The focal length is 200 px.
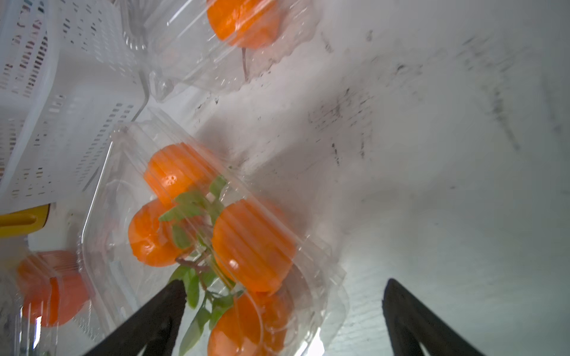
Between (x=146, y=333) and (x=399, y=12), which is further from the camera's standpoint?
(x=399, y=12)

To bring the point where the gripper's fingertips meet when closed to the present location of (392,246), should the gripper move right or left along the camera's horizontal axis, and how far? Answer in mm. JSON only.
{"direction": "right", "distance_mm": 74}

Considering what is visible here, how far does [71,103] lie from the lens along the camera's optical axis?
223 mm

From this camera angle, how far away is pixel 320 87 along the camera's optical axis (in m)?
0.168

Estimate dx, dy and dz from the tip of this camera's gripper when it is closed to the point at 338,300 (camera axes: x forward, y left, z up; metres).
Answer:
(0.058, -0.042, -0.038)

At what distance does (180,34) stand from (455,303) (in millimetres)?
375

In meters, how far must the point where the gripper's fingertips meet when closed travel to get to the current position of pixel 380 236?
0.083

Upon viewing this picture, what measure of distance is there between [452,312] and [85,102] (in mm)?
386

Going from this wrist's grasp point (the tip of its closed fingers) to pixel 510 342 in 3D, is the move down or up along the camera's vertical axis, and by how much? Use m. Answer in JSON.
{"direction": "down", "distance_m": 0.034}

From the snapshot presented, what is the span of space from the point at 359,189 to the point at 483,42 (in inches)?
4.29

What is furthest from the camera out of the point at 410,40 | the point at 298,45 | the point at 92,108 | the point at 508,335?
the point at 92,108

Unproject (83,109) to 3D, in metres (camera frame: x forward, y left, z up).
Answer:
(0.239, 0.239, 0.074)

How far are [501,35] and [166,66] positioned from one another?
0.339 m

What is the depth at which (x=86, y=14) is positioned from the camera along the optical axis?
0.835 feet

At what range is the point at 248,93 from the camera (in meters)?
0.204

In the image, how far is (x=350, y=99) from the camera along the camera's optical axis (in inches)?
6.12

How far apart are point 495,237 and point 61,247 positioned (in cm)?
70.2

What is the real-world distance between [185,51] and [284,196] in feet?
0.737

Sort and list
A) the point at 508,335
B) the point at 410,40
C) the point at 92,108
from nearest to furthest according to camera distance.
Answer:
the point at 508,335, the point at 410,40, the point at 92,108

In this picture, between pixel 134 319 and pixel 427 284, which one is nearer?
pixel 134 319

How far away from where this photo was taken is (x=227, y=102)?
0.218 meters

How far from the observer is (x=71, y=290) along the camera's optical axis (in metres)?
0.342

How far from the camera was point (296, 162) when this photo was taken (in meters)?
0.175

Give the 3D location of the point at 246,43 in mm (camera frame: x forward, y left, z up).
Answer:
(176, 32, 109)

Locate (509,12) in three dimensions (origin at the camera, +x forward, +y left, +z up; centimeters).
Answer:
(11.4, -13.0, 8.7)

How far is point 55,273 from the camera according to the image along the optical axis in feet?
1.118

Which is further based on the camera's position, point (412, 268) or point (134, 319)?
point (412, 268)
